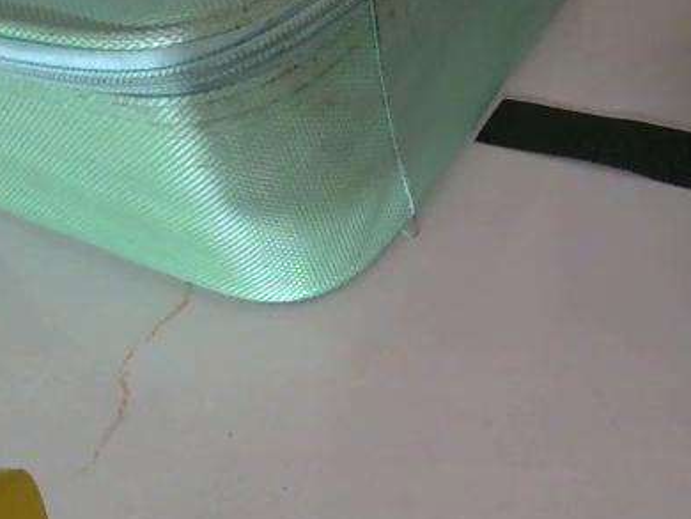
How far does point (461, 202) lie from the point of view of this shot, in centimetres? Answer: About 22.4 centimetres.
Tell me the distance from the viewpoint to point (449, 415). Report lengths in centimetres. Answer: That's 17.6 centimetres.
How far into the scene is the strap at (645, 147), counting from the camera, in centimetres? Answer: Looks like 22.3 centimetres.
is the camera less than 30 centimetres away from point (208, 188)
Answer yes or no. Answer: Yes.
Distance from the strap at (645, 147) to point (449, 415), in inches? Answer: Close to 4.5 inches.
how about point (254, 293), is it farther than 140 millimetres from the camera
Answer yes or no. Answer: Yes.
